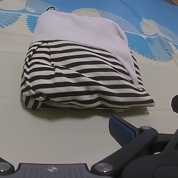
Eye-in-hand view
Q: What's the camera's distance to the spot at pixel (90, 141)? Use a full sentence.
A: From the viewpoint of this photo, the spot at pixel (90, 141) is 28.1 centimeters away.
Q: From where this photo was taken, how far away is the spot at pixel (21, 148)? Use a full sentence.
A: The spot at pixel (21, 148) sits 24.2 centimeters from the camera.
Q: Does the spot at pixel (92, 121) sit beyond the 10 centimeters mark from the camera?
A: Yes.
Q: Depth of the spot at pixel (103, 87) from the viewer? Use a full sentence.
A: The distance from the camera to the spot at pixel (103, 87) is 24.9 centimeters.
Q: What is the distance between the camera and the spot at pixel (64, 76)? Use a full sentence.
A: The range from the camera to the spot at pixel (64, 76) is 23.3 centimeters.
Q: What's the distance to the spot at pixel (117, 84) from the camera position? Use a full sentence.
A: Along the camera's viewing axis, the spot at pixel (117, 84) is 26.1 centimeters out.
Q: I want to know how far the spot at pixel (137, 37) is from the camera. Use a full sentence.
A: From where the picture was taken, the spot at pixel (137, 37) is about 59.9 centimeters away.
